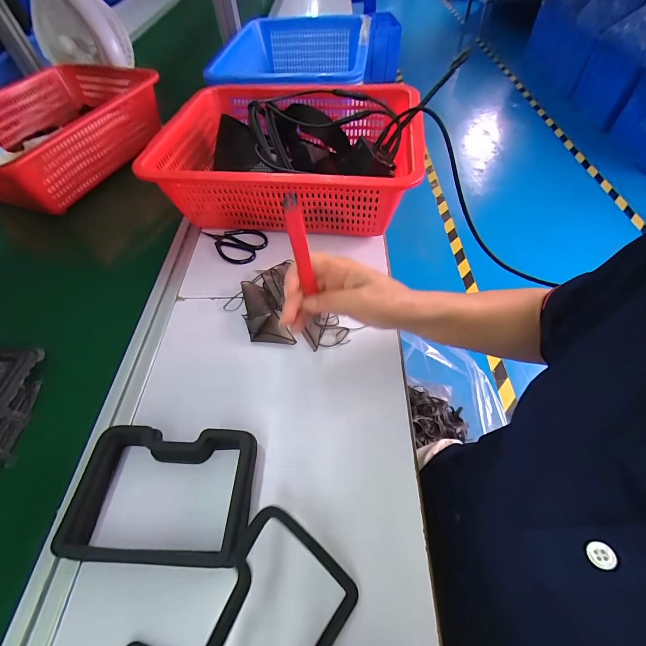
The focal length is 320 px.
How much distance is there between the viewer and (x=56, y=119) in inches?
31.03

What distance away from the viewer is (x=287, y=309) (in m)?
0.290

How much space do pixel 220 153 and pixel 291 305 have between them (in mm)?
433

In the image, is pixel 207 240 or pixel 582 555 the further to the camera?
pixel 207 240

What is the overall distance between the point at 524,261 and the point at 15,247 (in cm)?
200.8

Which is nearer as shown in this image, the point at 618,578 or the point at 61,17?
the point at 618,578

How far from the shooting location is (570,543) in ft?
0.569

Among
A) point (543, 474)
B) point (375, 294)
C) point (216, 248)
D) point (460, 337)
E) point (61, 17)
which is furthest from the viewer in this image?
point (61, 17)

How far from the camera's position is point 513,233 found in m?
1.771

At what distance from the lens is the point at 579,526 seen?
17.4 cm

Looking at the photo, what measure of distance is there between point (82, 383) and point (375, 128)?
2.739 feet

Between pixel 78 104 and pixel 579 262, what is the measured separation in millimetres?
2069

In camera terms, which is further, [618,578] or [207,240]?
[207,240]

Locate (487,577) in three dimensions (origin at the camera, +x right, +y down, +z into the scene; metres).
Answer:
(0.124, 0.192, 0.244)

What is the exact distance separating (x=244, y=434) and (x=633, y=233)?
6.899 ft

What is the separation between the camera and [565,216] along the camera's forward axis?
67.17 inches

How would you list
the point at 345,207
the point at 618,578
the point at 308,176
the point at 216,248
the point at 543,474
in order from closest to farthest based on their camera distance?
the point at 618,578 < the point at 543,474 < the point at 308,176 < the point at 345,207 < the point at 216,248

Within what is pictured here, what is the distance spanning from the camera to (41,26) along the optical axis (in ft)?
2.594

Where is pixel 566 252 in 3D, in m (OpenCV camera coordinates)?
(1.248, -0.361, 1.656)

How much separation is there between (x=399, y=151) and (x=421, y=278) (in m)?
1.142

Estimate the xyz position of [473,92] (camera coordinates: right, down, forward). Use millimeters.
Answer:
(1037, -1585, 2226)

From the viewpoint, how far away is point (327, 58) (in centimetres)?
81.1

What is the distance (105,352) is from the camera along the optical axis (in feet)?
2.526
